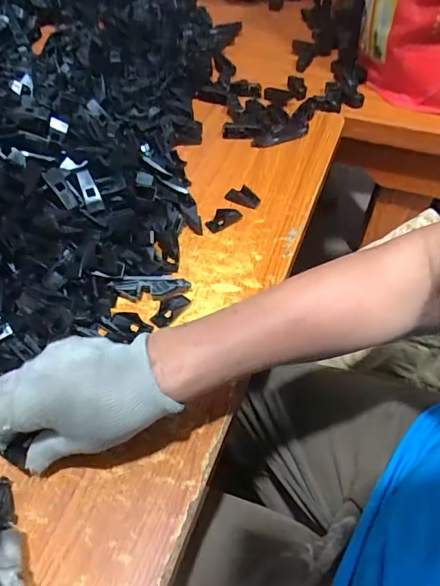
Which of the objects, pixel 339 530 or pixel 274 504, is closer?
pixel 339 530

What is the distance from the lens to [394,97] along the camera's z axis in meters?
0.669

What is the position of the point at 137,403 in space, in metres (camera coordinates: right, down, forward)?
(-0.054, 0.072, 0.282)

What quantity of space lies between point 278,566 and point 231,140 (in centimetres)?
50.3

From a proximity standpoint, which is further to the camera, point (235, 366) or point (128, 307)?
point (128, 307)

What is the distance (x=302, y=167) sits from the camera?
58.3cm

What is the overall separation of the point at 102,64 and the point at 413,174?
1.630 ft

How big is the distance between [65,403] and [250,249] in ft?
0.893

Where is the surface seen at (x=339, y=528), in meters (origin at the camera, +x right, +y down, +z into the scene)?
(0.111, 0.221, 0.400)

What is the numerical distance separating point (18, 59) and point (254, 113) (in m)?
0.404

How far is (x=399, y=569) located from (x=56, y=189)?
430mm

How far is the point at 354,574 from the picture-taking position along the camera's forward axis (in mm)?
340

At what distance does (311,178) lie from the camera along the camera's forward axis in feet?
1.868

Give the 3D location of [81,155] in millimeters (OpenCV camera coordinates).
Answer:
(-144, -141, 464)

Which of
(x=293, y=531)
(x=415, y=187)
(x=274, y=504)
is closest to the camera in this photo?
(x=293, y=531)

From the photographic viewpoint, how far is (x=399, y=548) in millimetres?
317

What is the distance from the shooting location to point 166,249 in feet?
1.554

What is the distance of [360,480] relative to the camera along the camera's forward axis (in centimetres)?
43.9

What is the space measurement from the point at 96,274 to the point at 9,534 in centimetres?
22.6

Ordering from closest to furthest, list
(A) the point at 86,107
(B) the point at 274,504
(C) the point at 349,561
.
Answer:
1. (C) the point at 349,561
2. (A) the point at 86,107
3. (B) the point at 274,504

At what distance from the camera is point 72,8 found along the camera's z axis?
0.844 metres

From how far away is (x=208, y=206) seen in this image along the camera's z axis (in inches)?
20.72
